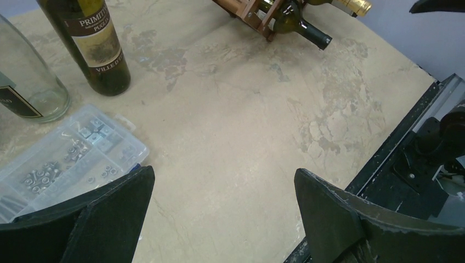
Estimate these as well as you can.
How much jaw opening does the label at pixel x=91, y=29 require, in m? Looks like 0.055 m.
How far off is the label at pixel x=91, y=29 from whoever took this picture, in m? Looks like 0.313 m.
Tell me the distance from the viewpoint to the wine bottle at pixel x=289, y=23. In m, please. 0.492 m or so.
